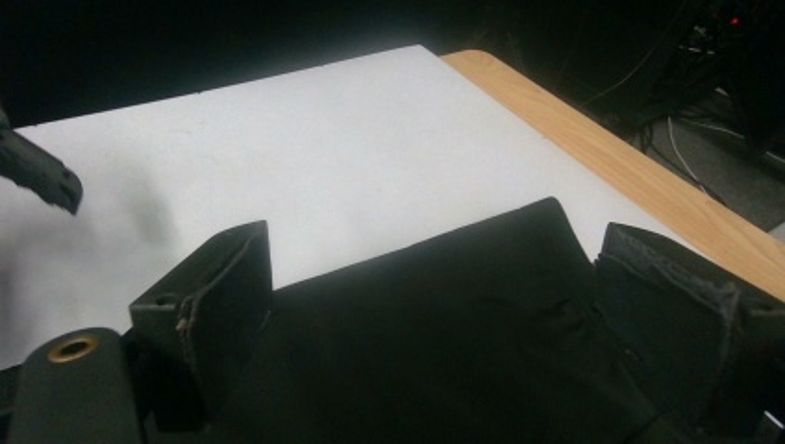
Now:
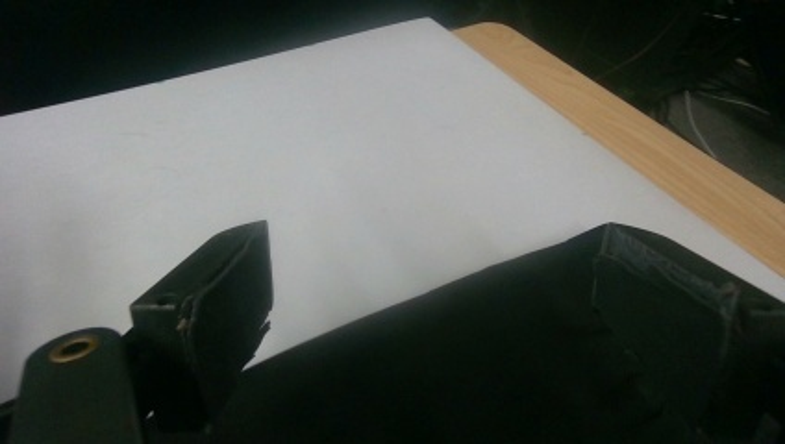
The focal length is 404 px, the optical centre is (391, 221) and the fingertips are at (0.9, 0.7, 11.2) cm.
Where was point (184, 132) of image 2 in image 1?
[220, 130]
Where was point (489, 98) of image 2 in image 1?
[467, 109]
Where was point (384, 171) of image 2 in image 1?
[380, 162]
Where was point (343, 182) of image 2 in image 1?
[348, 171]
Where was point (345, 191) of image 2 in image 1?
[350, 177]
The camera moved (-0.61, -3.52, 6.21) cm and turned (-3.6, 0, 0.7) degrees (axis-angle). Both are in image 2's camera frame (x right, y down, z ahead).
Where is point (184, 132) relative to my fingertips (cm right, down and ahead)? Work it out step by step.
Match in image 1: (220, 130)
Lens distortion: small
Corrected for the turn = (220, 130) rotated by (3.6, 0, -0.7) degrees = (216, 105)
Parallax in x = 216 - 184 = 32 px
Pixels from centre = 216 - 391 = -175 px
Depth = (focal length * move right - pixels from centre * move ahead) / parallax = (404 * (-0.61) - (-175) * 6.21) / 32 = (-246.44 - (-1086.75)) / 32 = 840.31 / 32 = 26.3 cm
Right of the camera ≈ -13.6 cm
Down from the camera ≈ -5.9 cm
Offset = (right, down, depth) - fingertips = (-13.6, -5.9, 26.3) - (0.9, 0.7, 11.2) = (-14.5, -6.6, 15.1) cm
Between the fingers? no
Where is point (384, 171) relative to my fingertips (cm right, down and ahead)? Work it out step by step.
Match in image 1: (380, 162)
Lens distortion: small
Corrected for the turn = (380, 162) rotated by (3.6, 0, -0.7) degrees = (379, 136)
Parallax in y = 136 - 171 = -35 px
Pixels from centre = 136 - 221 = -85 px
Depth = (focal length * move down - pixels from centre * move ahead) / parallax = (404 * (-3.52) - (-85) * 6.21) / (-35) = (-1422.08 - (-527.85)) / (-35) = -894.23 / (-35) = 25.5 cm
Right of the camera = (x - centre x) * depth / focal length = (384 - 391) * 25.5 / 404 = -0.4 cm
Down from the camera = (y - centre y) * depth / focal length = (171 - 221) * 25.5 / 404 = -3.2 cm
Offset = (right, down, depth) - fingertips = (-0.4, -3.2, 25.5) - (0.9, 0.7, 11.2) = (-1.3, -3.9, 14.3) cm
Between the fingers? no
